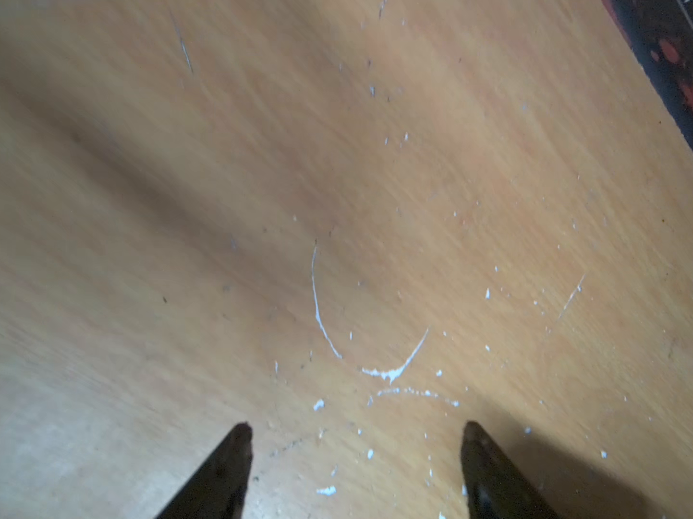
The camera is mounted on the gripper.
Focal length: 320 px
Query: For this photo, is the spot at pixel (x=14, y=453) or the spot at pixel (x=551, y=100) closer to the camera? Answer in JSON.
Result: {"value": "spot at pixel (x=14, y=453)"}
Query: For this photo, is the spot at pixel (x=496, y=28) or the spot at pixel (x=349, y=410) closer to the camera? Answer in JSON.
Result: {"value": "spot at pixel (x=349, y=410)"}
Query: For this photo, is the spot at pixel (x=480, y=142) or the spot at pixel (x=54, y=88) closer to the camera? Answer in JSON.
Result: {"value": "spot at pixel (x=54, y=88)"}
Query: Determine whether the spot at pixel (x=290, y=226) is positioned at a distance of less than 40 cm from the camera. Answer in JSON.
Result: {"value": true}
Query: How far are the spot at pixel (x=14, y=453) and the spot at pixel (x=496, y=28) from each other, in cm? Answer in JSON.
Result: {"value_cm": 41.2}
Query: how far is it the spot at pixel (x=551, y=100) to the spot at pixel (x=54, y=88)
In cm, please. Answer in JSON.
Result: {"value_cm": 37.5}
